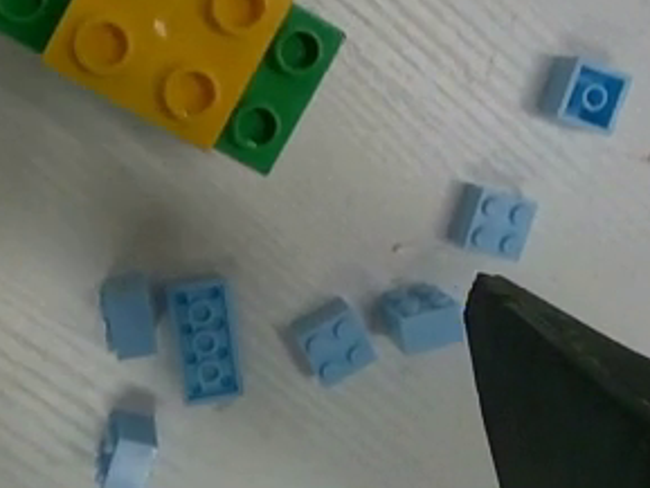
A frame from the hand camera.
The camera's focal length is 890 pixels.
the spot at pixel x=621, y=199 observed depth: 246 millimeters.
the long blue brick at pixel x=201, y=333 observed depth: 220 millimeters.
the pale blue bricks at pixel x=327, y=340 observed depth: 225 millimeters.
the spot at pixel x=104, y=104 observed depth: 204 millimeters.
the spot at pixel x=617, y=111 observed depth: 227 millimeters.
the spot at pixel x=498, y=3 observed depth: 223 millimeters.
